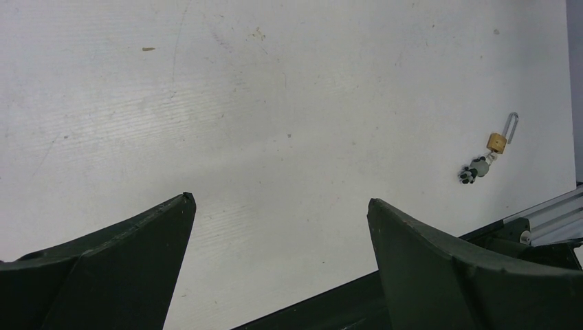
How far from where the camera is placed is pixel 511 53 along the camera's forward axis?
1.632 feet

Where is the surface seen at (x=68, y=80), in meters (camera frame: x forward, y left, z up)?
(0.298, 0.225, 0.089)

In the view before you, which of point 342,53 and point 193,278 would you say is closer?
point 193,278

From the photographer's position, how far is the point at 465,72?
0.47m

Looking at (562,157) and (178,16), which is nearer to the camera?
(178,16)

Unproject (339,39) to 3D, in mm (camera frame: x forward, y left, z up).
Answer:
(391, -65, 171)

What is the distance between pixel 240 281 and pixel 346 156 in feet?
0.70

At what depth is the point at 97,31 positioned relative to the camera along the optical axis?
303mm

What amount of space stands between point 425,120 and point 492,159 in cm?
15.6

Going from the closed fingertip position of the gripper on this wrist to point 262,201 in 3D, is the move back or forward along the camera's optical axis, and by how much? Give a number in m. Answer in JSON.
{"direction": "forward", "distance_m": 0.225}

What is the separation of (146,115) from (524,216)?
644mm

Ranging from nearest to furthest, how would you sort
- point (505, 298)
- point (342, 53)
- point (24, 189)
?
point (505, 298) → point (24, 189) → point (342, 53)

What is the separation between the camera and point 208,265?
35.9cm

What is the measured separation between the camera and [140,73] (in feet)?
1.04

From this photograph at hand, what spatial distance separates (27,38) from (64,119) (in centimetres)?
8.1

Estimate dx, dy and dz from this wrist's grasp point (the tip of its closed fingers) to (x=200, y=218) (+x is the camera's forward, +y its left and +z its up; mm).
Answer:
(202, 101, -42)

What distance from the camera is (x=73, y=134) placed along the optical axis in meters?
0.30

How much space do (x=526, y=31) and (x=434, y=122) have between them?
0.830 feet

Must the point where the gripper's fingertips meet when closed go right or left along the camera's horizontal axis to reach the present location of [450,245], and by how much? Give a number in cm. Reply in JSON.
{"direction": "right", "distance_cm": 5.2}

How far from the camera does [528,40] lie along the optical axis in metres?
0.51

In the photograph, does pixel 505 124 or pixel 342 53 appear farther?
pixel 505 124

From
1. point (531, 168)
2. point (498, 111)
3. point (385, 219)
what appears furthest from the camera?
point (531, 168)

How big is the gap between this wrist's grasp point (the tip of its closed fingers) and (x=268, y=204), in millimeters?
230

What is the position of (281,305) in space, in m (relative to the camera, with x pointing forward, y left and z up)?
(0.394, 0.011, -0.182)

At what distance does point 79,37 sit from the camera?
298 millimetres

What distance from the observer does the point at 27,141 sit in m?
0.29

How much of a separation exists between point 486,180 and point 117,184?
551mm
